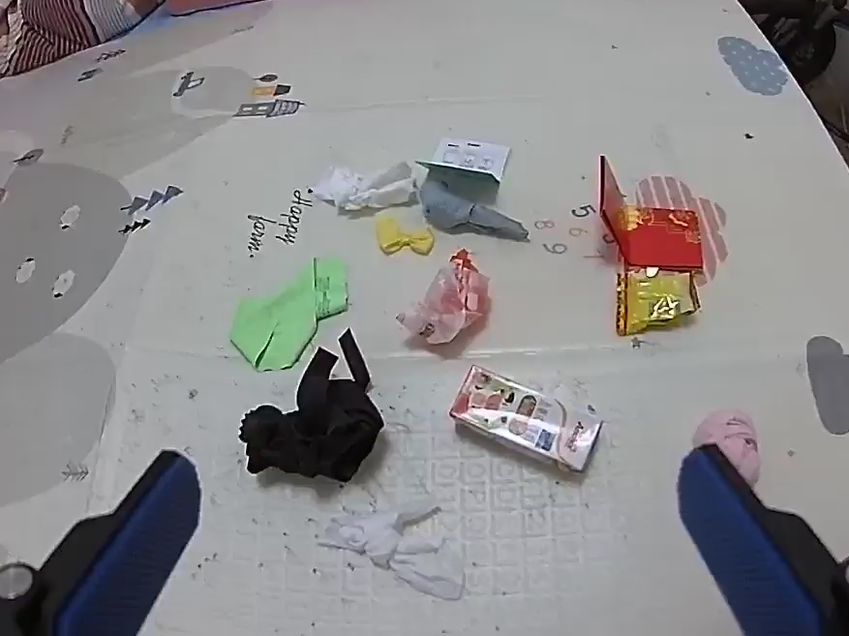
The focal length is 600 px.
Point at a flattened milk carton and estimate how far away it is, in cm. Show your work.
Position in the image: (524, 419)
Edges: (458, 391), (593, 448)
Size in the image = √((593 − 458)² + (448 − 391)²) = 147 px
Actual size ≈ 12.0 cm
Depth = focal length × actual size / size in the image = 600 × 12.0 / 147 = 49.0 cm
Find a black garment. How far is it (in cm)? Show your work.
Position in the image: (318, 422)
Edges: (296, 398), (360, 469)
Size in the image = √((360 − 296)² + (469 − 398)²) = 96 px
Actual size ≈ 7.9 cm
Depth = focal length × actual size / size in the image = 600 × 7.9 / 96 = 49.4 cm
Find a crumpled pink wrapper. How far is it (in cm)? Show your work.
Position in the image: (449, 301)
Edges: (423, 341), (481, 272)
Size in the image = √((481 − 423)² + (341 − 272)²) = 90 px
Actual size ≈ 8.3 cm
Depth = focal length × actual size / size in the image = 600 × 8.3 / 90 = 55.3 cm
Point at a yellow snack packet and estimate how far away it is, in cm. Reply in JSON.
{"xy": [657, 301], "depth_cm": 53.9}
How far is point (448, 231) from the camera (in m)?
0.644
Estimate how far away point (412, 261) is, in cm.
62.7
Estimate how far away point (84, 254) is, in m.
0.683
